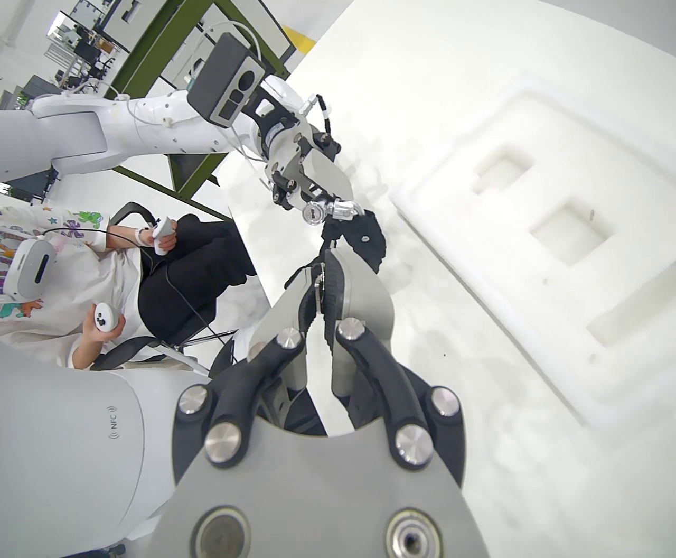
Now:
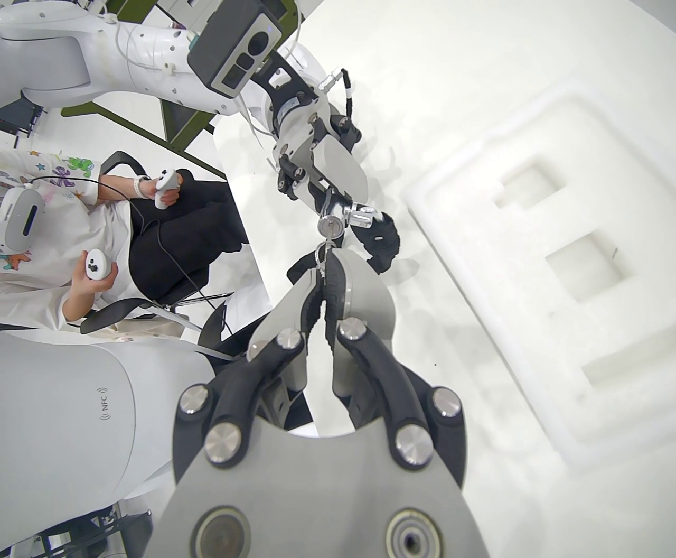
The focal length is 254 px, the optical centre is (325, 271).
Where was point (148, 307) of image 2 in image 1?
[156, 346]
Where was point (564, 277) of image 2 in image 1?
[549, 245]
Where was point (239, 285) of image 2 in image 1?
[246, 323]
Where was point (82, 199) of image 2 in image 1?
[91, 248]
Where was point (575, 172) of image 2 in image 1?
[540, 153]
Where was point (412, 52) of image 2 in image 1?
[384, 84]
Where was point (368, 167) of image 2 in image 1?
[357, 186]
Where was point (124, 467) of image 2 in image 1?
[132, 494]
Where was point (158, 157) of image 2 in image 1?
[167, 207]
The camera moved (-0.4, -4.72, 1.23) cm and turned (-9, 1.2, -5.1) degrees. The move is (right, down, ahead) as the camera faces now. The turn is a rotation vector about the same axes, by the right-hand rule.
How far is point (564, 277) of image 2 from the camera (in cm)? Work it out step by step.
Same point in image 1: (549, 245)
Lens distortion: too large to triangulate
Estimated depth ≈ 21.5 cm
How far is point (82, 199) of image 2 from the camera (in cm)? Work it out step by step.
Same point in image 1: (91, 248)
Lens distortion: too large to triangulate
Estimated depth ≈ 72.2 cm
